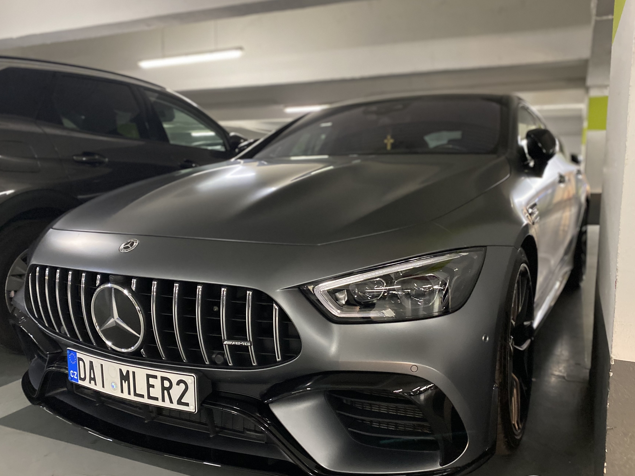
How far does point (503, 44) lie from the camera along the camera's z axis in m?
8.01

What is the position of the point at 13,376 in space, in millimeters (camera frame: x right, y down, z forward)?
(-1240, 564, 2206)

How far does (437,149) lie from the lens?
223 cm

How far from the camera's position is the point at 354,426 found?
4.12 ft

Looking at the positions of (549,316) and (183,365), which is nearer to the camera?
(183,365)

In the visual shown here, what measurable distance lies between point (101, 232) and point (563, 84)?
11.9 meters

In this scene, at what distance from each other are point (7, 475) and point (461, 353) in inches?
51.7

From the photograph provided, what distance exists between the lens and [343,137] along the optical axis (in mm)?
2517

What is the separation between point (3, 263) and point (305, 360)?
1.64 m

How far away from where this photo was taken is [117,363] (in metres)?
1.40

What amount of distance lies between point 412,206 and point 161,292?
70cm

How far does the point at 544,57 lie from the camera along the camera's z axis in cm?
779

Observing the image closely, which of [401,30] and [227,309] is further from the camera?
[401,30]

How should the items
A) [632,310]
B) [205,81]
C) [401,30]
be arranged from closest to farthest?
[632,310] < [401,30] < [205,81]

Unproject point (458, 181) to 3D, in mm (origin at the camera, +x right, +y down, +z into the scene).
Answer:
(438, -176, 1697)

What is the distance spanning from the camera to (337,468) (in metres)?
1.21

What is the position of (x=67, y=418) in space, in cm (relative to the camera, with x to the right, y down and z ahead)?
(-69, 50, 150)

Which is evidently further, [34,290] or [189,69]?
[189,69]

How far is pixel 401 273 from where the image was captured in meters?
1.27

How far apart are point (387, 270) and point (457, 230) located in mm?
243

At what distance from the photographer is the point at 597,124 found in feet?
36.9

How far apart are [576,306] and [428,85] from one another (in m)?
8.52

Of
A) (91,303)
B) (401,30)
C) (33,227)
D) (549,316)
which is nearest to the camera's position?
(91,303)
